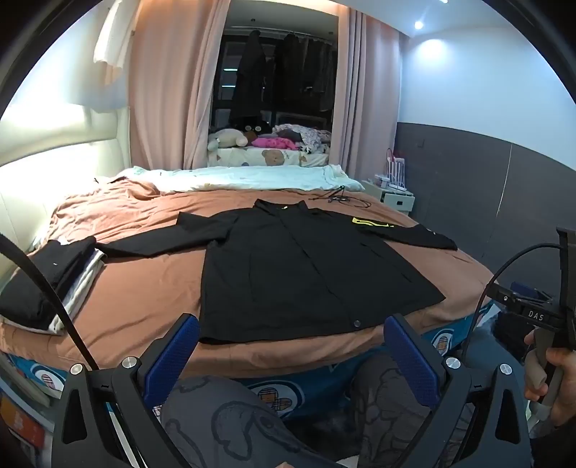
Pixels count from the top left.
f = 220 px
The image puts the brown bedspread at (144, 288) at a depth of 15.5 in.
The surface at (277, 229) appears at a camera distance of 28.2 in.
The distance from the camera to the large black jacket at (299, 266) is 20.4 in.
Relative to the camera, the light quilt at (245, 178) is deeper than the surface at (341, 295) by 34.6 in.
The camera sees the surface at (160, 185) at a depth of 44.2 in.
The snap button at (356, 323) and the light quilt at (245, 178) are 46.1 in apart.
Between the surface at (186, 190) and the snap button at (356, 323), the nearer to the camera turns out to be the snap button at (356, 323).
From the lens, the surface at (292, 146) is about 75.4 in away.
